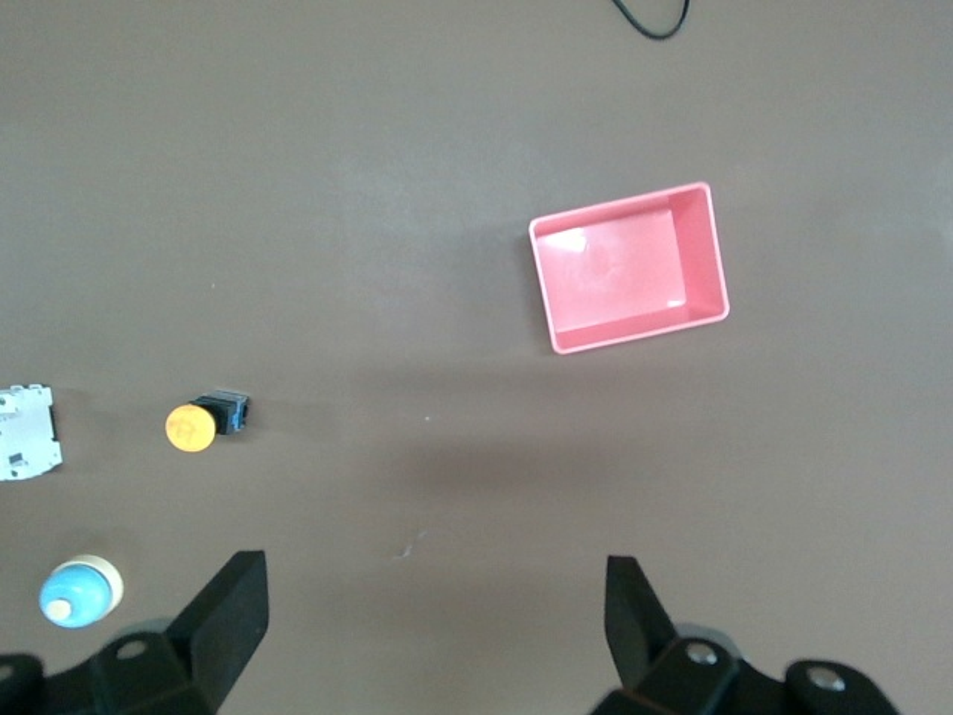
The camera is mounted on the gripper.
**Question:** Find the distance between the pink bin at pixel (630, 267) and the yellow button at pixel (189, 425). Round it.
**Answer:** about 40cm

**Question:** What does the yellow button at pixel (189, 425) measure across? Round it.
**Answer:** about 4cm

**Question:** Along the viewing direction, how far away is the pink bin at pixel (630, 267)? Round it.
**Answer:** about 52cm

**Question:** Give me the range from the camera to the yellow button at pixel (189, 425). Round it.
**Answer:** about 46cm

